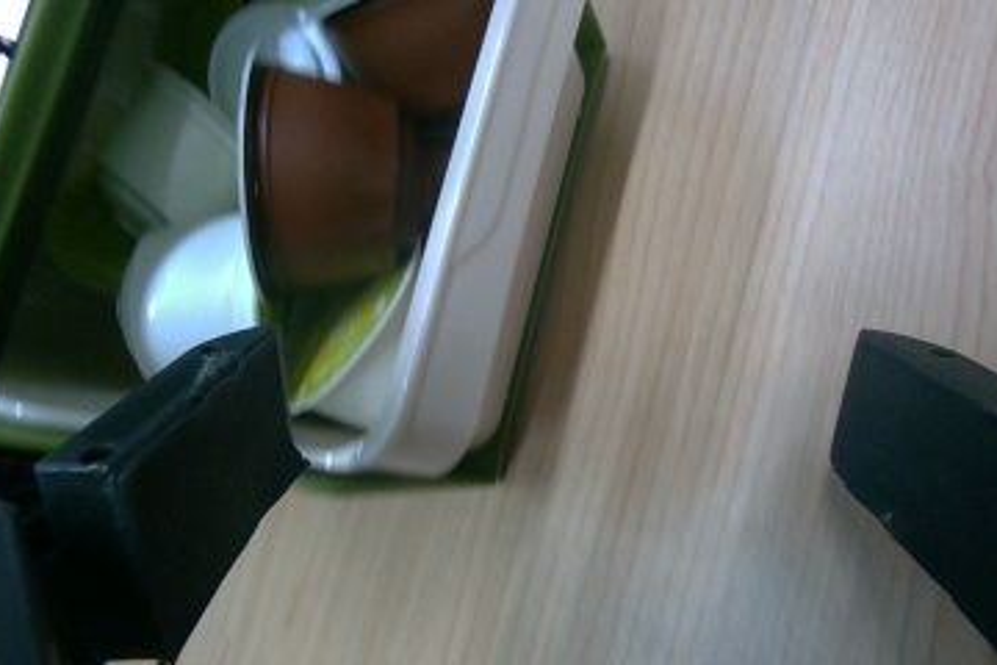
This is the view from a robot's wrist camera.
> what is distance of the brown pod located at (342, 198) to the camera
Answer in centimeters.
12.4 centimeters.
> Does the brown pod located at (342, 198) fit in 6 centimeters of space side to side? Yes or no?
Yes.
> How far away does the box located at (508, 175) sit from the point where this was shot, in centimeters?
12.9 centimeters.
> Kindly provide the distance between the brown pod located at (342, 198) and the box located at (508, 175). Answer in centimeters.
3.5 centimeters.
